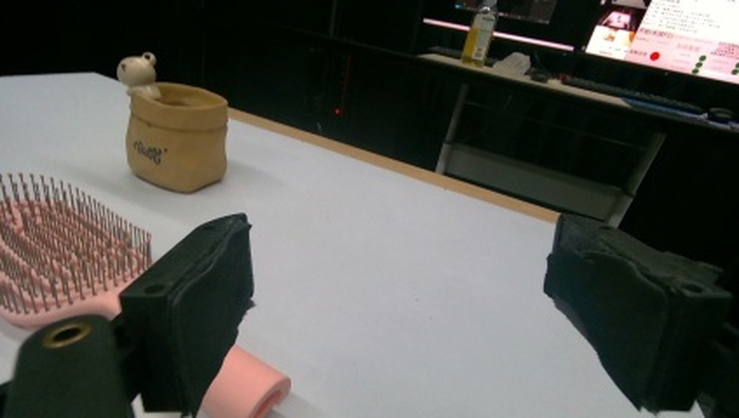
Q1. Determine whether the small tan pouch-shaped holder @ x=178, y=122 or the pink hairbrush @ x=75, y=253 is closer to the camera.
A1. the pink hairbrush

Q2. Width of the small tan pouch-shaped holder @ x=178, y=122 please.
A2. around 8.0 cm

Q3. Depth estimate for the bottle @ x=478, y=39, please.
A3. around 124.3 cm

